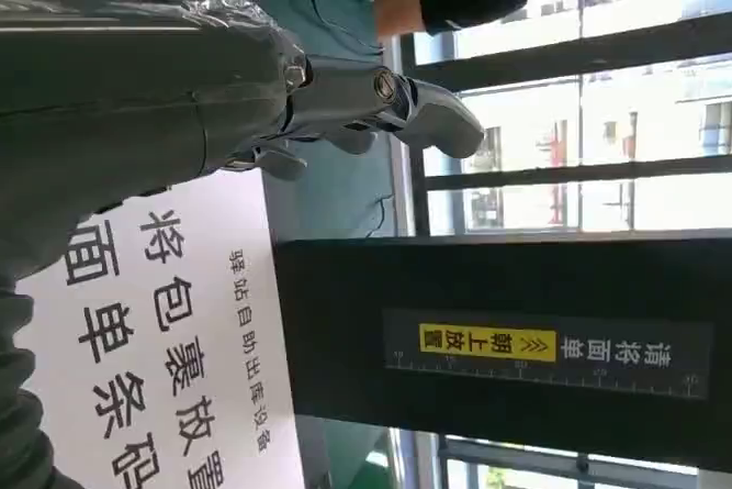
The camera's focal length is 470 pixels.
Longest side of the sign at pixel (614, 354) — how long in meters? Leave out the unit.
0.174
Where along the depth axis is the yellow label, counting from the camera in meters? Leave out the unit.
0.281
